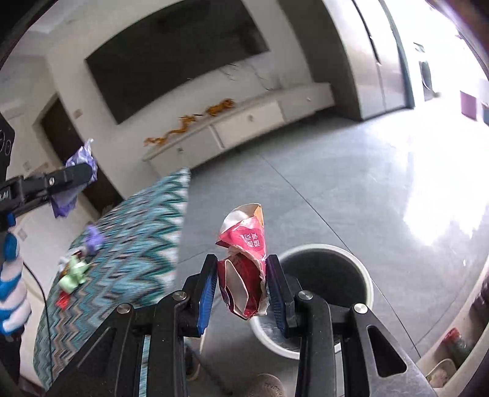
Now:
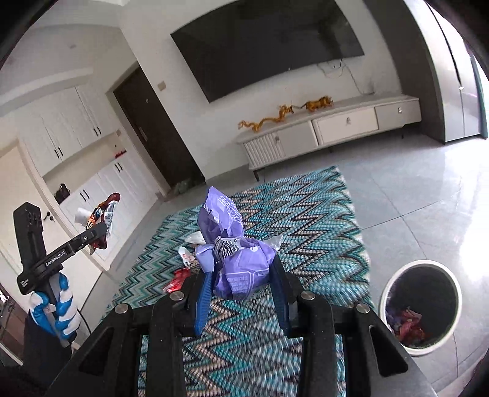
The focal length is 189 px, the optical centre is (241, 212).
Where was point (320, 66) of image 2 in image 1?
[223, 70]
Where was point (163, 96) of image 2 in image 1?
[80, 123]
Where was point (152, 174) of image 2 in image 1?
[80, 203]
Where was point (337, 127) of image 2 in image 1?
[239, 127]
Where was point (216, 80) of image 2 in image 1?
[122, 101]
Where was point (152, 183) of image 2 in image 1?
[82, 212]
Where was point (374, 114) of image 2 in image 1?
[279, 106]
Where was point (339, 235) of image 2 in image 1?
[147, 236]
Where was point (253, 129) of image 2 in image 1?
[159, 144]
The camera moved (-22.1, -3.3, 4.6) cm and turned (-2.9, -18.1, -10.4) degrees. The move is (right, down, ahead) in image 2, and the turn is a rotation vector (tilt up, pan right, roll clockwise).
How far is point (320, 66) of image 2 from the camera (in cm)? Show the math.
Match in image 1: (223, 70)
Lens distortion: too large to triangulate
Depth ≈ 118.4 cm
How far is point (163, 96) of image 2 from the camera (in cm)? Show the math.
Match in image 1: (80, 123)
Lens distortion: too large to triangulate
Depth ≈ 153.9 cm
